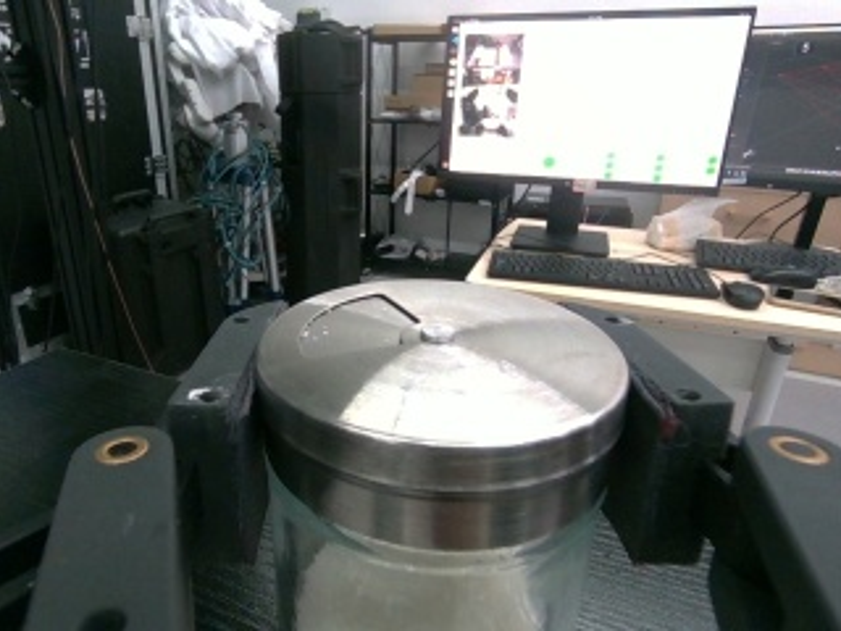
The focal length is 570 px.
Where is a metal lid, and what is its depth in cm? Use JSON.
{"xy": [442, 387], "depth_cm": 7.3}
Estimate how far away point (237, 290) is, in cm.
231.0
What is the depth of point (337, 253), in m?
2.404
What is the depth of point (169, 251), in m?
1.872
